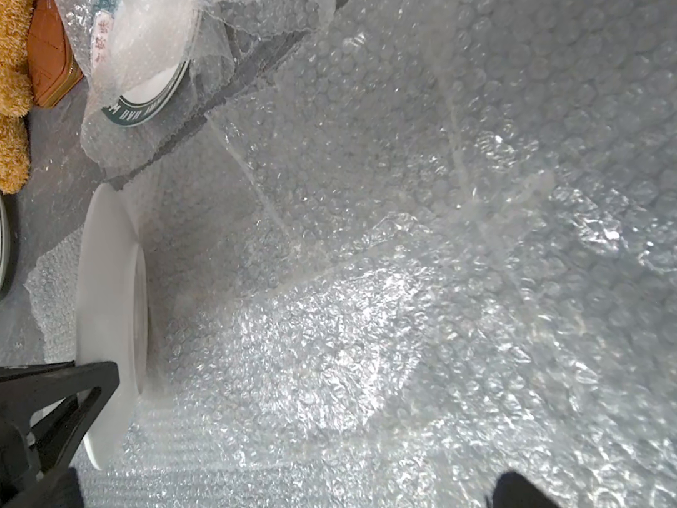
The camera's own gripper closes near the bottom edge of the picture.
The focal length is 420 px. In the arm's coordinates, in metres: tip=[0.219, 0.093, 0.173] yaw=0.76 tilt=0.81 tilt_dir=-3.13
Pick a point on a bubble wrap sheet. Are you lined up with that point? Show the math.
Bubble wrap sheet: at (536, 237)
Spot straight below the gripper: (484, 368)
Gap right in the picture ≈ 0.026 m
Gap up in the picture ≈ 0.064 m
Picture right, in the arm's axes = (cos(yaw), sin(yaw)) = (cos(0.76), sin(0.76)) = (0.725, 0.689)
Picture up, in the arm's axes = (-sin(yaw), cos(yaw)) = (-0.689, 0.725)
Move = gap right · picture right + gap up · picture up = 0.026 · (0.725, 0.689) + 0.064 · (-0.689, 0.725) = (-0.025, 0.064) m
New position = tip + move = (0.219, 0.093) + (-0.025, 0.064) = (0.194, 0.157) m
Distance to move = √((-0.025)² + 0.064²) = 0.069 m
Lined up (within 0.02 m)? 0.069 ≥ 0.02, so no
